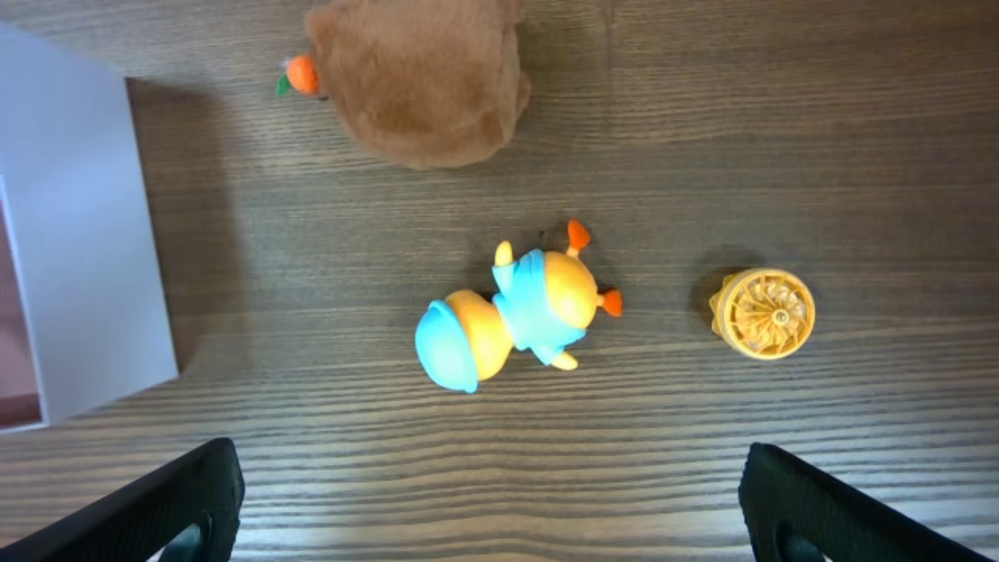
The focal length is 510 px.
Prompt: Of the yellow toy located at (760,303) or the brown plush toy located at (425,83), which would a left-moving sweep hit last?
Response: The brown plush toy

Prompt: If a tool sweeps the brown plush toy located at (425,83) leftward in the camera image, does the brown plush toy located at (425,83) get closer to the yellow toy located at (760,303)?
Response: No

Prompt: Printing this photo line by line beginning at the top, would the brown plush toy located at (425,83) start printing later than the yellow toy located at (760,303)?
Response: No

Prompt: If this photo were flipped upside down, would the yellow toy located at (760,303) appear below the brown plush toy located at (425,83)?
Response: No

